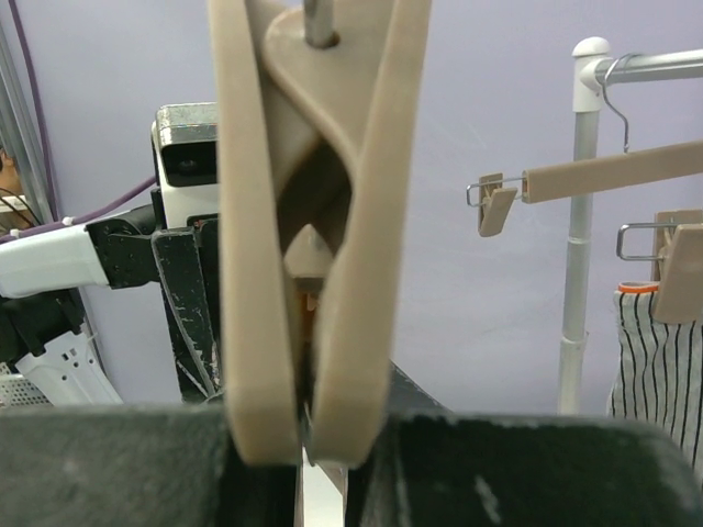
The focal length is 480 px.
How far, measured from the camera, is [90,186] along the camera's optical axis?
748 millimetres

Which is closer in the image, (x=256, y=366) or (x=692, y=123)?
(x=256, y=366)

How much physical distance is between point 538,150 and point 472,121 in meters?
0.103

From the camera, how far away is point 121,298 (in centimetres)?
81.8

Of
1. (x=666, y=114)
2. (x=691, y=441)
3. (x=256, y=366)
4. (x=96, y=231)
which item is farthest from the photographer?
(x=666, y=114)

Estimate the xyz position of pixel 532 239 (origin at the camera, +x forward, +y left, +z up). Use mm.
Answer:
(733, -273, 36)

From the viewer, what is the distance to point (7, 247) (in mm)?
437

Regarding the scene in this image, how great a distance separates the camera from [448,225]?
28.92 inches

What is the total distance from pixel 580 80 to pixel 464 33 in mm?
248

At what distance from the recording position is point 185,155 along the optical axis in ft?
0.771

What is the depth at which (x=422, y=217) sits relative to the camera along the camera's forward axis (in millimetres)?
732

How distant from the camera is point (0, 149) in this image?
728 millimetres

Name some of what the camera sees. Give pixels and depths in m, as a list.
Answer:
- clip (316, 221): 0.059 m

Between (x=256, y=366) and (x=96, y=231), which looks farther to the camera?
(x=96, y=231)

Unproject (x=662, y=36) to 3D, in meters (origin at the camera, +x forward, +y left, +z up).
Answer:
(0.625, -0.399, 0.291)

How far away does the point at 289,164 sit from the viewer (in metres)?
0.056

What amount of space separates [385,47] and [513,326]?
781 mm

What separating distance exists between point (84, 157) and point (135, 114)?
11.7 centimetres
